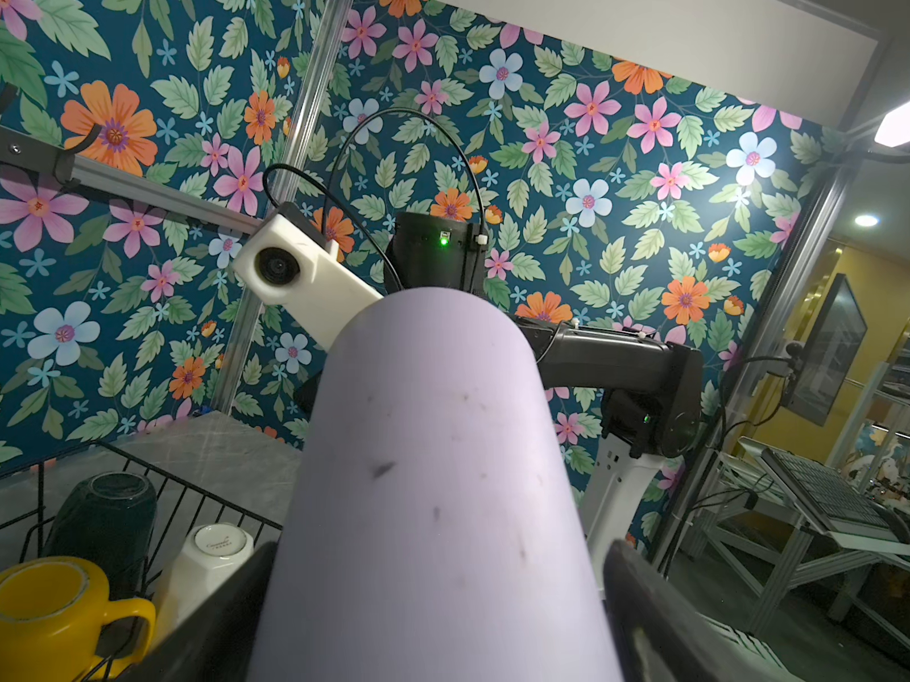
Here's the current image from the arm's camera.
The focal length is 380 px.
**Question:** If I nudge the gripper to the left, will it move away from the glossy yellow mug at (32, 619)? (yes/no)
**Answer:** No

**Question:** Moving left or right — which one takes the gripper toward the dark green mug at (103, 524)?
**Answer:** Left

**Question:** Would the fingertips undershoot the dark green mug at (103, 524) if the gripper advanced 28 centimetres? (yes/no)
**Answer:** No

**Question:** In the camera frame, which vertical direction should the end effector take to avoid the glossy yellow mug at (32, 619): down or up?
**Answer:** Up

